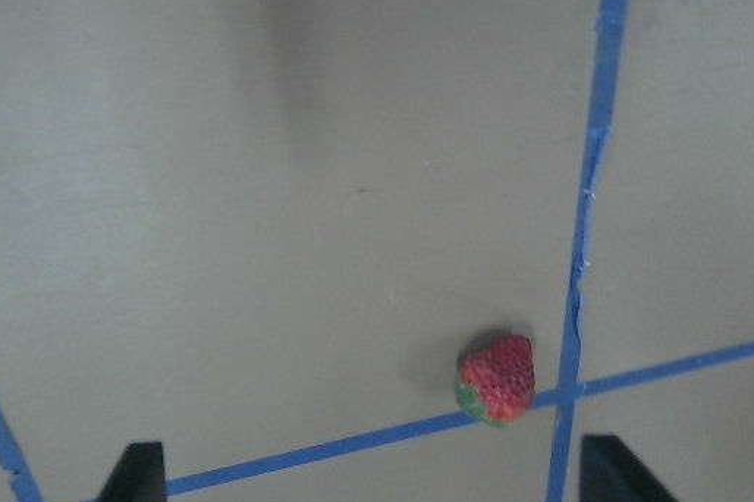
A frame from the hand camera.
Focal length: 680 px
Looking at this frame, should the TCP go left to align with the strawberry @ <495, 382>? Return JSON.
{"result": false}
What's the approach-axis offset to the strawberry @ <495, 382> from the fingertips in inches? Return JSON.
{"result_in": 4.4}
